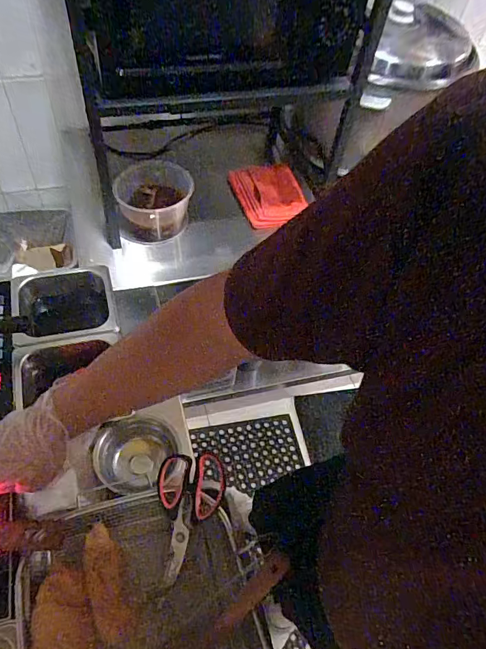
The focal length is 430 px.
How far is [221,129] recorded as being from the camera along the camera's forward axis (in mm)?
1095

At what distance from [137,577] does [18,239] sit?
1.30 meters

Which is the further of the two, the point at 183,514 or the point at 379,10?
the point at 379,10

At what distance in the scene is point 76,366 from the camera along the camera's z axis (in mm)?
718

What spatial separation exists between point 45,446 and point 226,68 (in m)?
0.66

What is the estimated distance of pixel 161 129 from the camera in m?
1.08

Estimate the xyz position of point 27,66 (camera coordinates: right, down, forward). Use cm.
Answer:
(-56.1, -66.0, 112.8)

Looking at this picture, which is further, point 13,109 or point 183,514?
point 13,109

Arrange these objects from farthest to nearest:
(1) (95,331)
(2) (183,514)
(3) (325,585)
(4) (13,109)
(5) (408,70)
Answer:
1. (4) (13,109)
2. (5) (408,70)
3. (1) (95,331)
4. (2) (183,514)
5. (3) (325,585)

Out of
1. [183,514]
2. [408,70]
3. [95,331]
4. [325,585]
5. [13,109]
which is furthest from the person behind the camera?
[13,109]

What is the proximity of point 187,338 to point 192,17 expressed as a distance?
0.46 meters

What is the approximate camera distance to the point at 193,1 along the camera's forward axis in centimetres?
60.5

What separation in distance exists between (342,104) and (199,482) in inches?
31.92

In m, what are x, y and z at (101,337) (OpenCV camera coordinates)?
(-0.245, 0.025, 0.715)

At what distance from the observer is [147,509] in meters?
0.58

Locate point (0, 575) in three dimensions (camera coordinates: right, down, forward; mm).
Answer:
(-300, 309, 475)

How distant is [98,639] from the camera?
1.595ft

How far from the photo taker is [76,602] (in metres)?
0.49

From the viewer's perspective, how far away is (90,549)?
528 mm

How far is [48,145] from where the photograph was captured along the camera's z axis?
130.5 centimetres

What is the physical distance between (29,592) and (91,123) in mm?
937

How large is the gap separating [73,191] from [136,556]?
4.078ft

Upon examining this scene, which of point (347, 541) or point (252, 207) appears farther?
point (252, 207)
